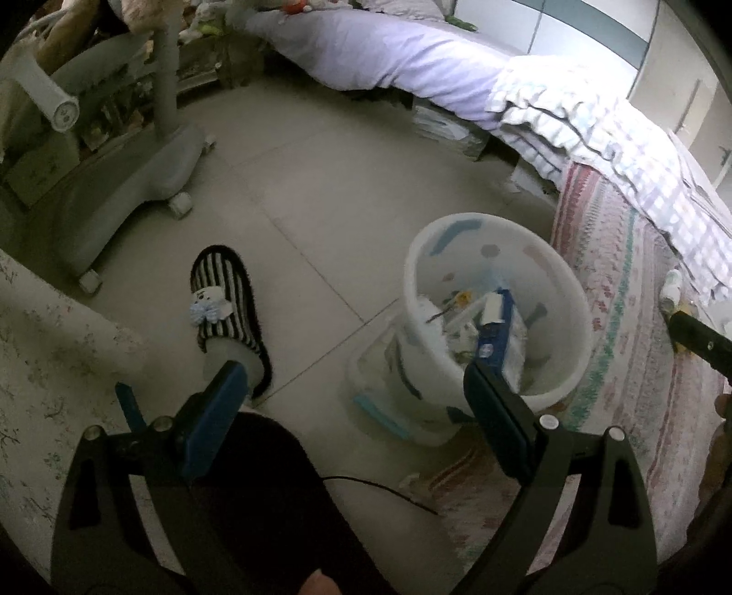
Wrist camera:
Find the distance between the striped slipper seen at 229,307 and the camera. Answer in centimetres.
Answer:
36.5
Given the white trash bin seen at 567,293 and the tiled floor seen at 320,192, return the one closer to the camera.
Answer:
white trash bin
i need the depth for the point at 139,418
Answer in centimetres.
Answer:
34.3
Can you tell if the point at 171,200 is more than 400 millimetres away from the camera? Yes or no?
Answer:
yes
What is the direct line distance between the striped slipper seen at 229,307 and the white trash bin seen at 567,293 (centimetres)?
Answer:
40.9
